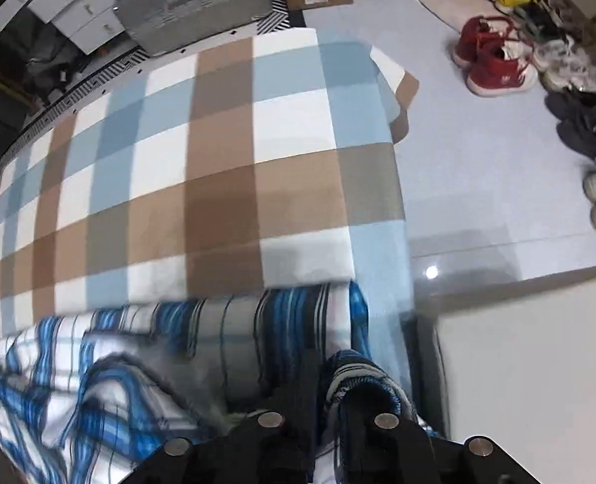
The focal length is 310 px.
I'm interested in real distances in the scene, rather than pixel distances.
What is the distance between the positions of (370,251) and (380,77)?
0.157 meters

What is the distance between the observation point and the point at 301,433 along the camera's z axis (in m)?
0.073

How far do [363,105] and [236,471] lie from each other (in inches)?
9.31

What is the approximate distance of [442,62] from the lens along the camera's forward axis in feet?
2.229

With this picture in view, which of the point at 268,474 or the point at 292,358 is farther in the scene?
the point at 292,358

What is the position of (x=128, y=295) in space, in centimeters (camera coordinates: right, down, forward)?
(-14.1, 4.0, 22.2)

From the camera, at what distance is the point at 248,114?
23.5 centimetres

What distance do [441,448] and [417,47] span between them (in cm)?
93.8

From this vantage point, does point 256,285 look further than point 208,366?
Yes

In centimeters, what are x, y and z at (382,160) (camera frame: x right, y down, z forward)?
(5.8, -5.8, 20.6)

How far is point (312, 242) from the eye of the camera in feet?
0.663

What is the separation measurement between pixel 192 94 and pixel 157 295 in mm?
183

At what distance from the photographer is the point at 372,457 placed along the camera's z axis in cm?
6.3

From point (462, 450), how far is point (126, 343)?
0.639ft

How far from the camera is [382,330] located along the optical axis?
0.181 metres

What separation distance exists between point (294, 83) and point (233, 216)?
122 millimetres

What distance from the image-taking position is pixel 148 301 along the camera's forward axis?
21.7cm

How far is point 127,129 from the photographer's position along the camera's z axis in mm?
262

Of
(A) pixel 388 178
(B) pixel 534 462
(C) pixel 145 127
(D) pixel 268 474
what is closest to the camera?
(D) pixel 268 474

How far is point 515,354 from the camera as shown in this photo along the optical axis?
0.117 meters

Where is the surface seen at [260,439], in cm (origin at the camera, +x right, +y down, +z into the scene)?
(-1.1, 5.0, 6.7)

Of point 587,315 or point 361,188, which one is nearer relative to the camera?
point 587,315

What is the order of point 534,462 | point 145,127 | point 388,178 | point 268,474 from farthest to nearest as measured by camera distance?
point 145,127 > point 388,178 > point 534,462 > point 268,474
